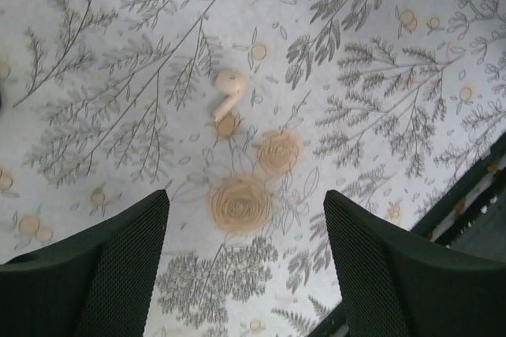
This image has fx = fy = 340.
- How far does the arm still need to advance before the fingertips are even with the beige earbud at (231, 81)? Use mm.
= 80
- Determine if the beige earbud at (231, 81) is positioned left of the end effector. Yes or no?
= Yes.
